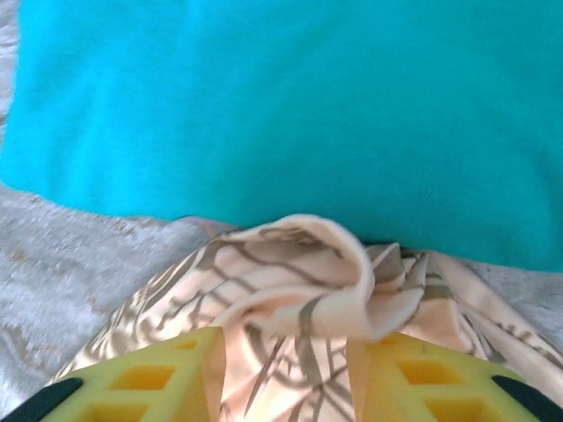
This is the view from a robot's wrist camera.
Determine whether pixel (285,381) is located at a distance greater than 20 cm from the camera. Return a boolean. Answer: false
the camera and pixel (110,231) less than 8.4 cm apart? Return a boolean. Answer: false
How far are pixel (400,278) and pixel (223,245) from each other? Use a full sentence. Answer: Pixel (400,278) and pixel (223,245) are 5.7 cm apart.
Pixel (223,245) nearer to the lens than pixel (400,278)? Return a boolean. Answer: false
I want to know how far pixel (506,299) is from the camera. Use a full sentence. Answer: The camera is separated from pixel (506,299) by 10.9 cm.
